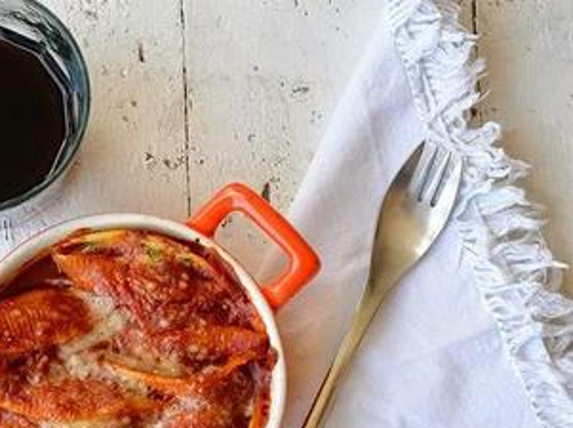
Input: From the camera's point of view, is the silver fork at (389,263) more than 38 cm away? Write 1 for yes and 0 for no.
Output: 1
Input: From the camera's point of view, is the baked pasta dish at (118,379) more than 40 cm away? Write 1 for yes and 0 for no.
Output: 1
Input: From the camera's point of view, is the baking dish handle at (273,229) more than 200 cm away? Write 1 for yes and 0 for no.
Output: 0
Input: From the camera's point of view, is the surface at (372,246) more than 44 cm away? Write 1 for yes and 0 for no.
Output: 1
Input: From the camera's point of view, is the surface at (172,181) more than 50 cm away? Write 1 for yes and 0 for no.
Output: 1
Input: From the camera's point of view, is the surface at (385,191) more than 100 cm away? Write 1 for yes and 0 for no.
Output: 0
